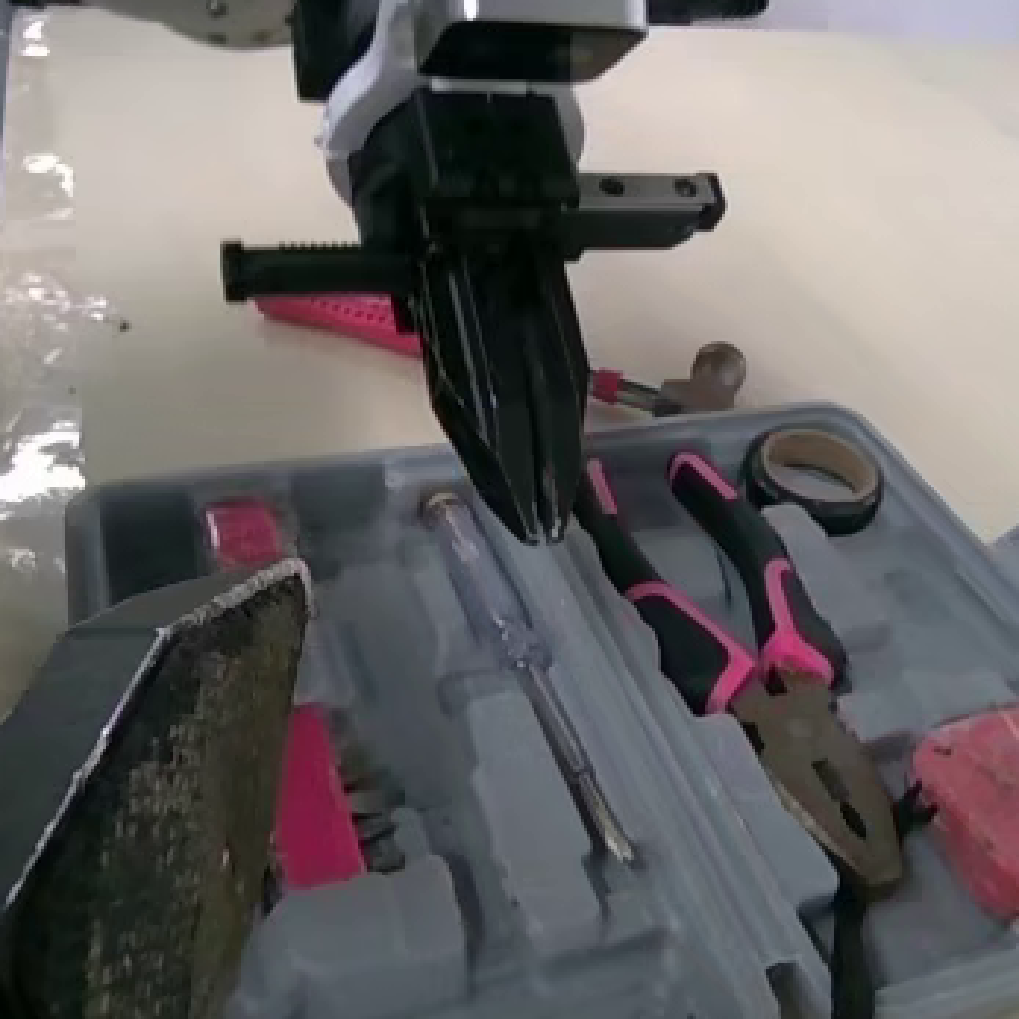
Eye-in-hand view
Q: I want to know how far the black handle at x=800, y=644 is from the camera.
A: 28.7cm.
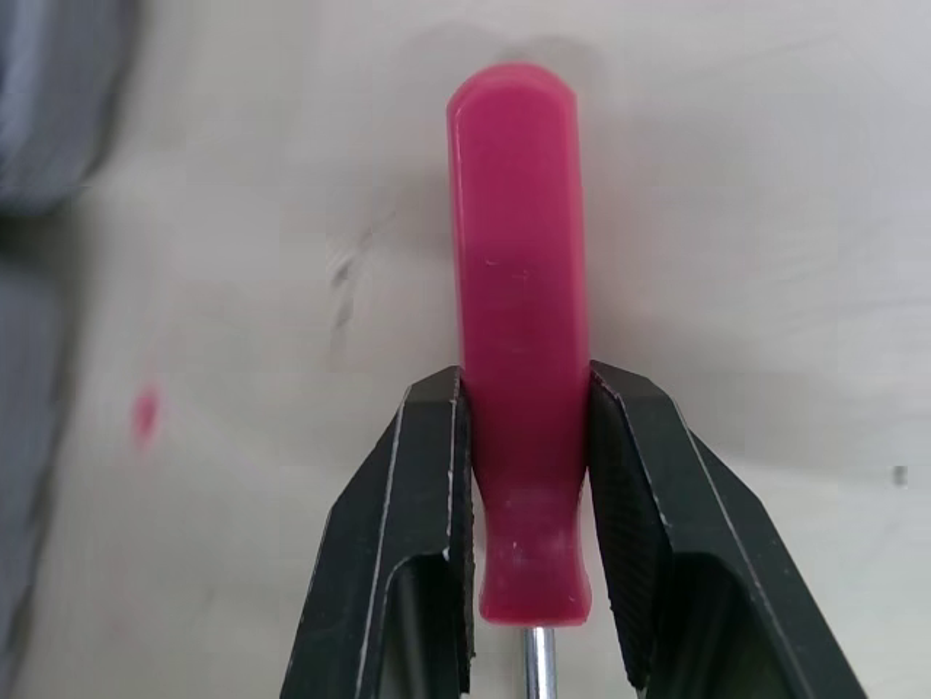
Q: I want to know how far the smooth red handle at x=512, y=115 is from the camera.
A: 8.3cm.
